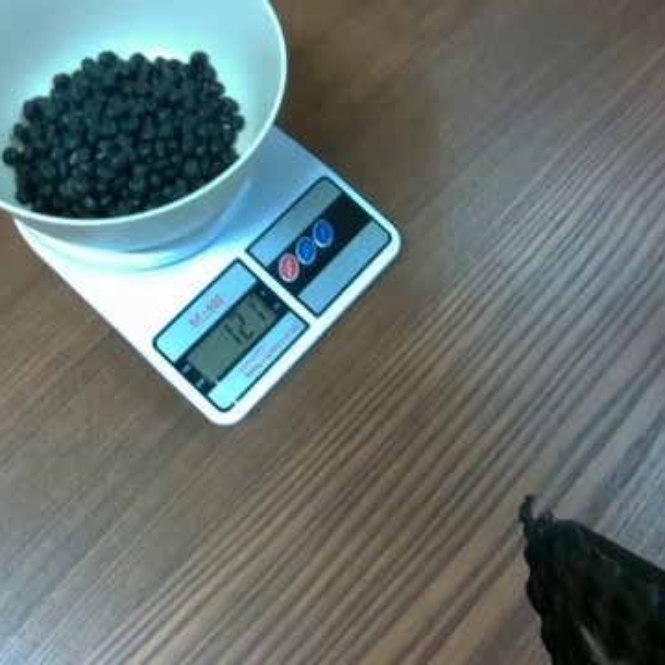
Q: offset fingertips→the white bowl near (0, 43), gripper frame, all three axes
Roughly is fine. Say it as you would aloud.
A: Left: fourteen centimetres / up: seven centimetres / forward: twenty-seven centimetres
Q: Give me the side offset to the white scale near (222, 302), measured from the fingertips. Roughly is fine. Say it as you would aloud.
A: Left: two centimetres
Q: How far must the end effector move forward until its tips are level with the white scale near (222, 302)? Roughly is fine. Say it as you would aloud.
A: Twenty-three centimetres
